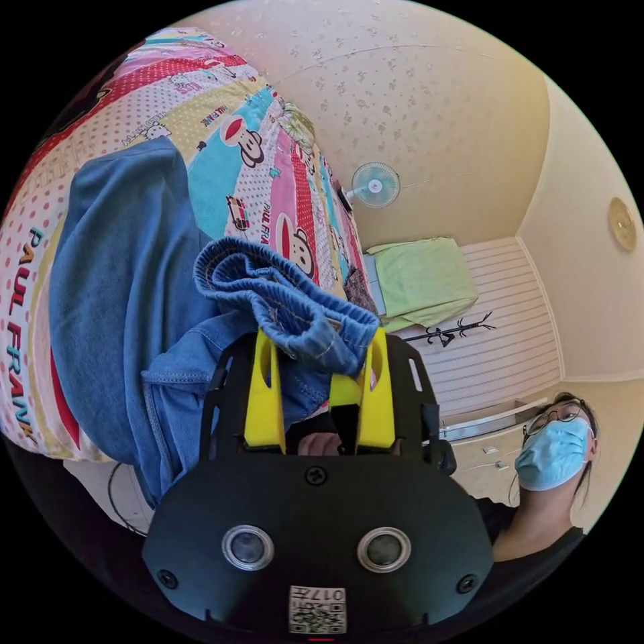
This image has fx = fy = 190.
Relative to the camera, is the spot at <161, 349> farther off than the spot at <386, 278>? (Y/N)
N
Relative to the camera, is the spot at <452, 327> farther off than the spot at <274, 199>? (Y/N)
Y
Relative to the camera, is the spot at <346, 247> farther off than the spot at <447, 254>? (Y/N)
N
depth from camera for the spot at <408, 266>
around 1.85 m
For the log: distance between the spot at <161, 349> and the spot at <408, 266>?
around 2.12 m
